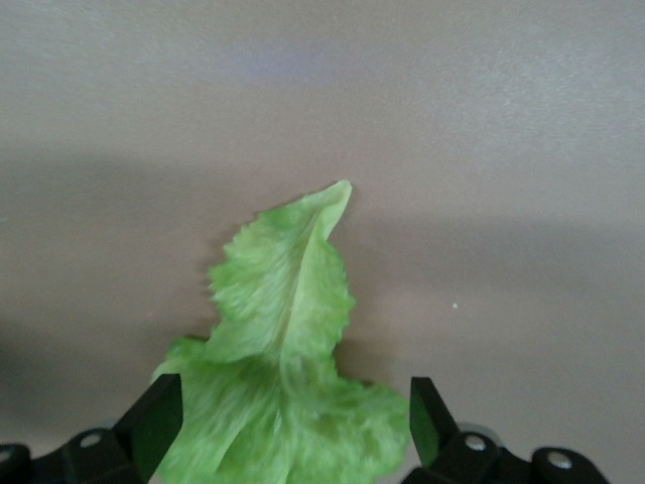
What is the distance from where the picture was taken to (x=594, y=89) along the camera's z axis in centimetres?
15.7

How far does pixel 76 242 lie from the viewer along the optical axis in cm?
16.6

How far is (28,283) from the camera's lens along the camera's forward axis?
0.170m

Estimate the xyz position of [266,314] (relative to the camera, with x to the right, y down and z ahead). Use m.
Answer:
(-0.025, 0.030, 0.166)

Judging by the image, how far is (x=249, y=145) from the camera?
158 millimetres

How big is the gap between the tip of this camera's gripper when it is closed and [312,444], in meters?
0.043

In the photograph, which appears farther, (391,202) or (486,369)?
(486,369)

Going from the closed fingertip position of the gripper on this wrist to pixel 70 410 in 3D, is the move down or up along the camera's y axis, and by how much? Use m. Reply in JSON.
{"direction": "down", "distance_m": 0.022}

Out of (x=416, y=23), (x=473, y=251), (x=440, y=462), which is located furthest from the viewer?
(x=473, y=251)

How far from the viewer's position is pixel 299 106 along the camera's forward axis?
0.507 feet

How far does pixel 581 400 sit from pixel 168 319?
20.9cm

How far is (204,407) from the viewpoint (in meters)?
0.165

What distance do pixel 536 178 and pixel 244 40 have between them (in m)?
0.132

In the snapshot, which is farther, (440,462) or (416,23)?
(416,23)

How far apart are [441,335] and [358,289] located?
47 millimetres

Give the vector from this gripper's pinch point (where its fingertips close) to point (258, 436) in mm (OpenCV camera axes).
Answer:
(-20, 29, 15)

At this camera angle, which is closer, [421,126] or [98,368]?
[421,126]

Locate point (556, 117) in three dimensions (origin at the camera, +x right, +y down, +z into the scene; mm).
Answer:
(96, -52, 159)

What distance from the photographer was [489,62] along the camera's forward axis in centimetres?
15.3

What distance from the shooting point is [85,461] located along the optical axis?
0.098 m

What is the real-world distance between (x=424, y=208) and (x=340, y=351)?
3.04 inches

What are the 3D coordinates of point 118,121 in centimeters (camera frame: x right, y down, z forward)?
(-8.2, -4.8, 15.3)

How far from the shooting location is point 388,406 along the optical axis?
164mm

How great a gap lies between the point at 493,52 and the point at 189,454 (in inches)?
8.20

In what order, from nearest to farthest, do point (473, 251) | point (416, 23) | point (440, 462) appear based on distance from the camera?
point (440, 462) → point (416, 23) → point (473, 251)

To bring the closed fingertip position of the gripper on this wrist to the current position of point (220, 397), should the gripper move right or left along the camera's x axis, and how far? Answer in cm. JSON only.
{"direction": "left", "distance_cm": 3.4}

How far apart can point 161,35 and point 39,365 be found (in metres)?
0.157
